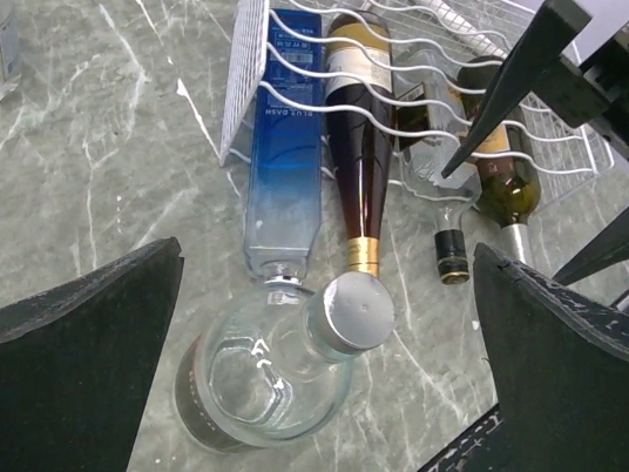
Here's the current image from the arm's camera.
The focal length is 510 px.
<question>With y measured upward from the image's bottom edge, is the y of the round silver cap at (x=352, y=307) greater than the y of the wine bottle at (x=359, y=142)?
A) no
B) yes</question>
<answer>A)</answer>
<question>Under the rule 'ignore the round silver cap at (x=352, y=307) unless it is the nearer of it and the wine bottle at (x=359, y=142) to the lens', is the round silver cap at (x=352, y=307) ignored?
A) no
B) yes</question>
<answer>A)</answer>
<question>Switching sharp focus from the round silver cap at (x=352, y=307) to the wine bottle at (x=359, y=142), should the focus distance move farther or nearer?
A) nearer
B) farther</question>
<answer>B)</answer>
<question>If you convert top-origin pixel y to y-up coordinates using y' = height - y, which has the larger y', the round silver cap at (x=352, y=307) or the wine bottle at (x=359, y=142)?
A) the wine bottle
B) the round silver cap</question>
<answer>A)</answer>
